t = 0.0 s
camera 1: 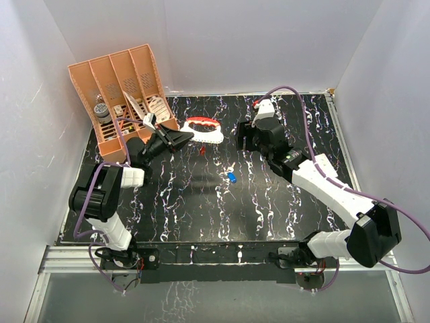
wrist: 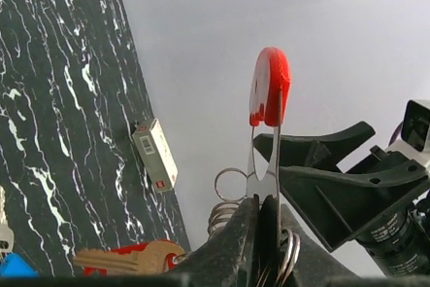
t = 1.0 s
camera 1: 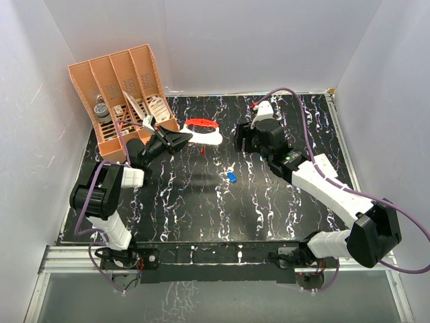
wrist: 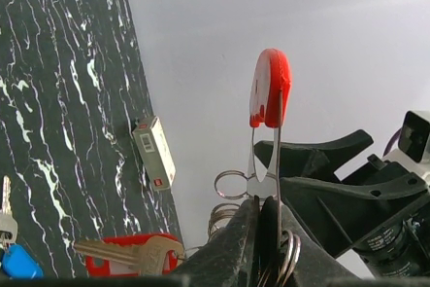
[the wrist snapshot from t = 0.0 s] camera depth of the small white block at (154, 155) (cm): 62
